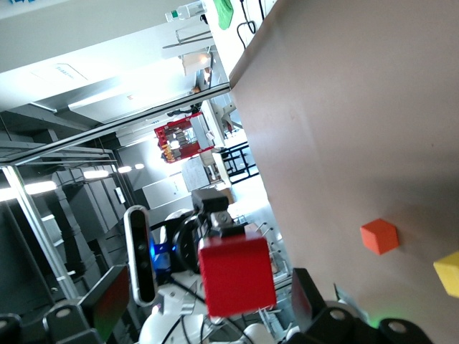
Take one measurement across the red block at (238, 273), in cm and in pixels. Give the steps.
Real span ≈ 5.6 cm
Endpoints: (203, 279), (270, 269)
Span in pixels = sqrt((270 - 203)^2 + (279 - 269)^2) = 68 px
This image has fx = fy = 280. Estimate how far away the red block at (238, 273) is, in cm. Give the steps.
Depth = focal length * real span / span in pixels = 280 * 5.6 / 68 = 23.1 cm
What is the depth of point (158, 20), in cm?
252.3
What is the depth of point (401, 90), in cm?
42.7
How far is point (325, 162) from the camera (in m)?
0.762
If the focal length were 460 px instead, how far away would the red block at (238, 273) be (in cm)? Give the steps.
Depth = focal length * real span / span in pixels = 460 * 5.6 / 68 = 37.9 cm
